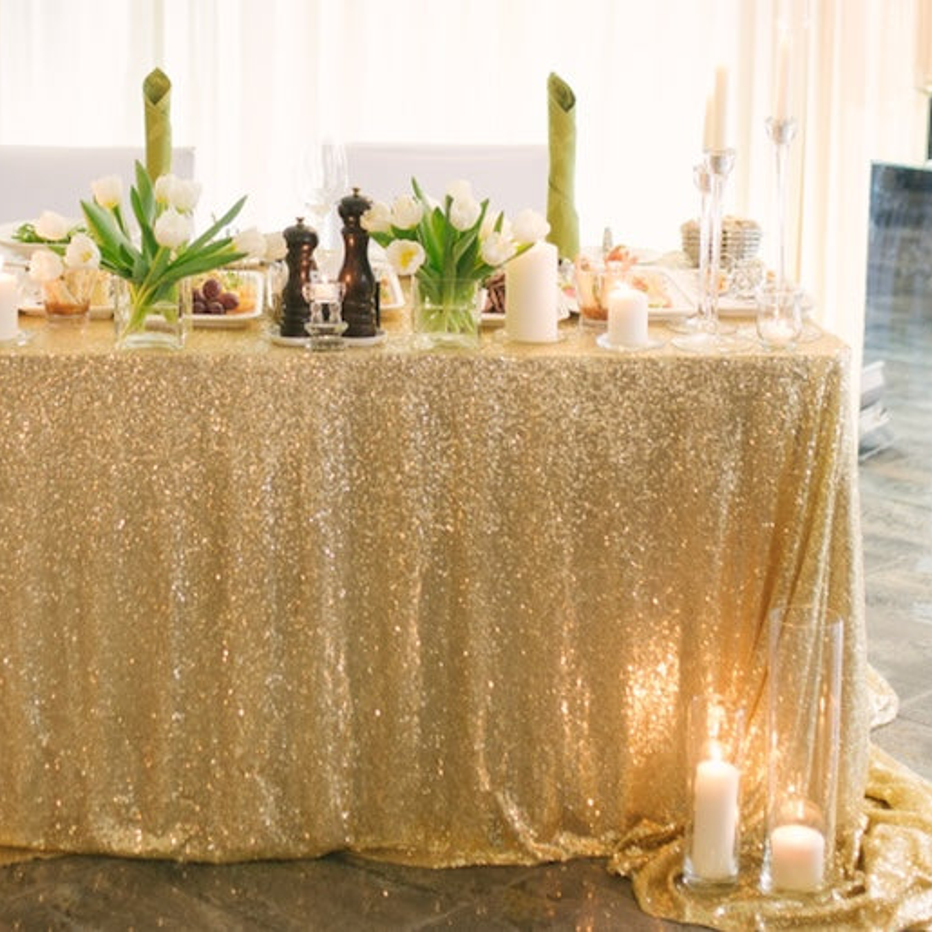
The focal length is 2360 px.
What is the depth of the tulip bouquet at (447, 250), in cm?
288.9
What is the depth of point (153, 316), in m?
2.834
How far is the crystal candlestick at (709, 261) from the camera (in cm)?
301.2
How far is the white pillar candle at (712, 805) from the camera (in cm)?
284.0
